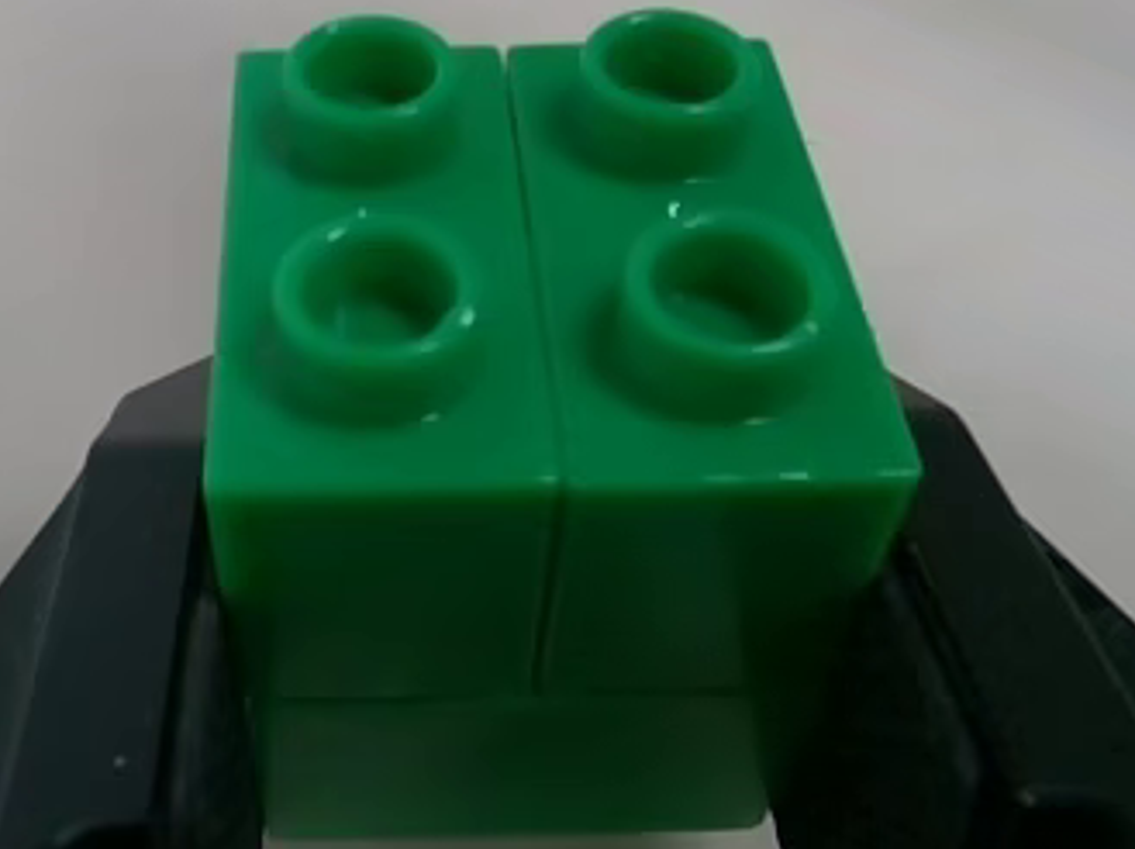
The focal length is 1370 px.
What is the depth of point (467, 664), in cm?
7.4
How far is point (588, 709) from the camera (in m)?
0.076
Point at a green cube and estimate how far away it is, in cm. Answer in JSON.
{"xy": [550, 374], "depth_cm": 6.9}
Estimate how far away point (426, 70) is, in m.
0.083
